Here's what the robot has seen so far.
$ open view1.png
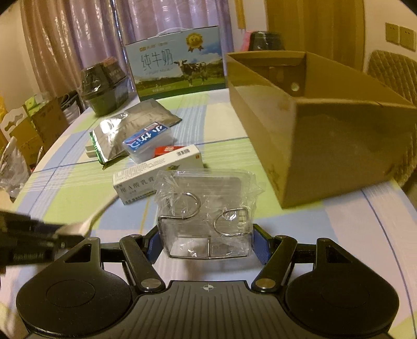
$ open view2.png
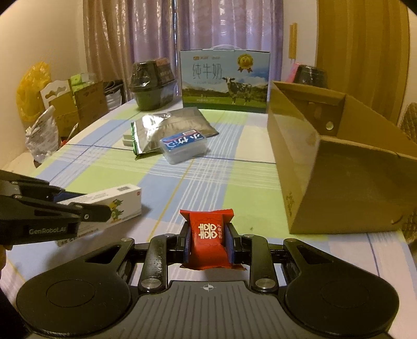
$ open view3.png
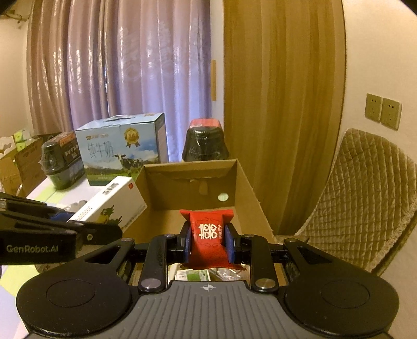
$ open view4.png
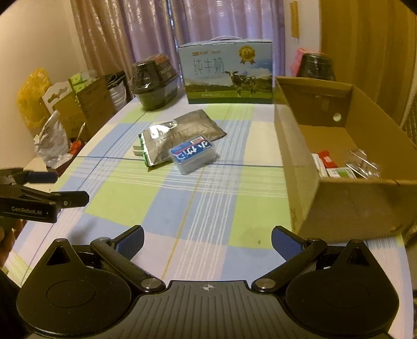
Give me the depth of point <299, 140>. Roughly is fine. Maybe 22 cm.
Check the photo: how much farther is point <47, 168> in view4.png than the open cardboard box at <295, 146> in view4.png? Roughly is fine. About 67 cm further away.
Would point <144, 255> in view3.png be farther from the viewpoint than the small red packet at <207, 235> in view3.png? no
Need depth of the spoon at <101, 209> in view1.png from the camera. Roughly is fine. 26 cm or so.
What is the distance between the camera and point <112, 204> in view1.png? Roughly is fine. It's roughly 26 cm from the lens.
